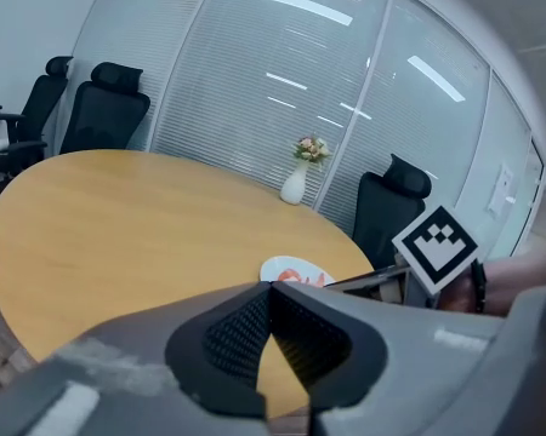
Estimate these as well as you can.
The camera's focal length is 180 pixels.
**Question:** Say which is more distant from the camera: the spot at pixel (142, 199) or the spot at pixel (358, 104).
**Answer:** spot at pixel (358, 104)

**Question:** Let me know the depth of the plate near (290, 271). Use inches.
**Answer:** 12.9

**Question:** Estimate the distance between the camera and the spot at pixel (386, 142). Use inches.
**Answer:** 36.3

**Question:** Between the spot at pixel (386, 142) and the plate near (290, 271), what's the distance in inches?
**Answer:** 40.0

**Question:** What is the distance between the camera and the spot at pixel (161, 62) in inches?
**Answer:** 28.0

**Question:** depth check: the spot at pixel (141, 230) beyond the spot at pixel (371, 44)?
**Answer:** no

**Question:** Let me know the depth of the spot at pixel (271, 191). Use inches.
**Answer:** 34.2

